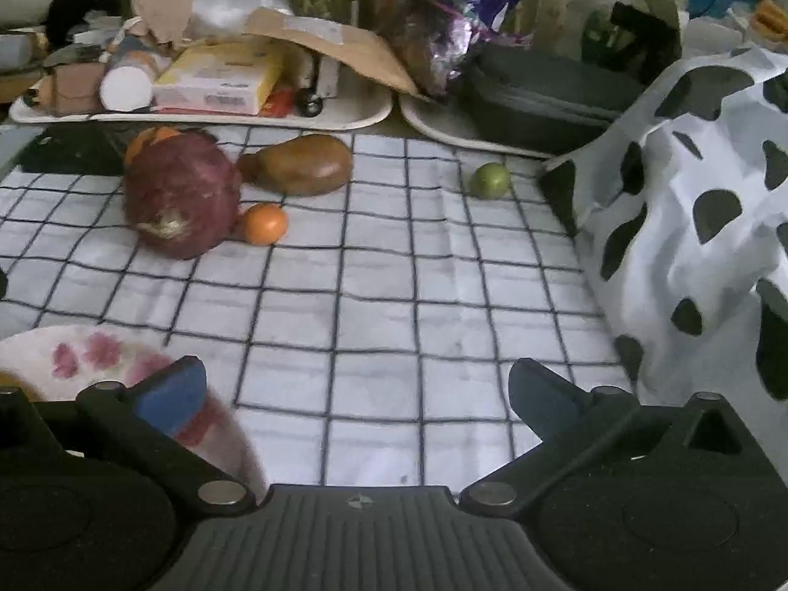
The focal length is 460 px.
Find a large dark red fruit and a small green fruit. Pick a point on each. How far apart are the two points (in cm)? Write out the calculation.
Large dark red fruit: at (181, 185), depth ≈ 24.7 cm
Small green fruit: at (489, 183), depth ≈ 34.9 cm
Gap across the image ≈ 20.3 cm
Depth gap = 34.9 - 24.7 = 10.2 cm
Total distance = √(gap across the image² + depth gap²) = √(20.3² + 10.2²) = 22.7 cm
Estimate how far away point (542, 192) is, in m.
0.376
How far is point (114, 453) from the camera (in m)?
0.065
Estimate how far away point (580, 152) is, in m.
0.362
